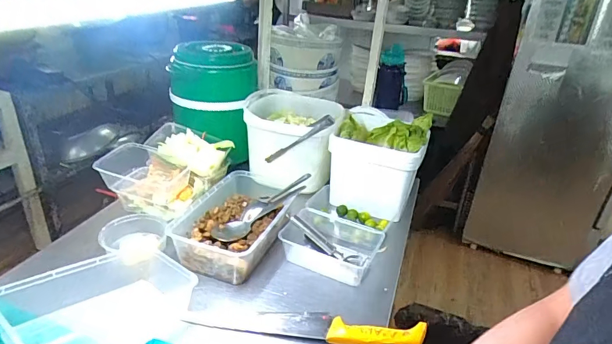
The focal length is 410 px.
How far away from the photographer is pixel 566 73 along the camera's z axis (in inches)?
63.93

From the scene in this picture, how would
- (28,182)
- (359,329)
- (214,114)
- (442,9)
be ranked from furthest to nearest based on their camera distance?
1. (442,9)
2. (28,182)
3. (214,114)
4. (359,329)

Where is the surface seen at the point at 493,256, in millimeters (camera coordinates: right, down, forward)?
(901, 408, 1961)

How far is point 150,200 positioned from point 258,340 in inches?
14.29

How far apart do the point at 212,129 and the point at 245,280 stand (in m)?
0.441

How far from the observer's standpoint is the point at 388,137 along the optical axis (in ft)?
2.981

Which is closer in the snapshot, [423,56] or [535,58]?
[535,58]

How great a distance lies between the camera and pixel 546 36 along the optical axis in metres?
1.611

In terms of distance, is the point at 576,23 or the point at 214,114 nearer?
the point at 214,114

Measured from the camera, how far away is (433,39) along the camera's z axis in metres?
2.139

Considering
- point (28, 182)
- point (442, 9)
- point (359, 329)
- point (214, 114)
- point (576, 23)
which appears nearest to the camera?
point (359, 329)

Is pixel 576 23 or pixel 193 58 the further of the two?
pixel 576 23

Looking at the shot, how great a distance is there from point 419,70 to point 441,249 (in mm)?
962

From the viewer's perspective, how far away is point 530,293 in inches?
71.74

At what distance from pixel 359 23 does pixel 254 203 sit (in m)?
1.424

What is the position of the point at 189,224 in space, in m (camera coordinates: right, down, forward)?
(-0.207, 0.093, 0.727)

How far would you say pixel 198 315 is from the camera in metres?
0.610

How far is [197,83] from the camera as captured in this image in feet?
3.179

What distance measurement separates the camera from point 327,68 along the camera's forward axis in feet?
3.411

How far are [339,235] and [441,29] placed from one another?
173.4 cm

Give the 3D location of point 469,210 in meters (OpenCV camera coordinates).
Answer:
(0.852, 0.198, 2.119)

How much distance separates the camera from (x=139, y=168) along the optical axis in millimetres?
882

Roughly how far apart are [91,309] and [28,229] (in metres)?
1.458
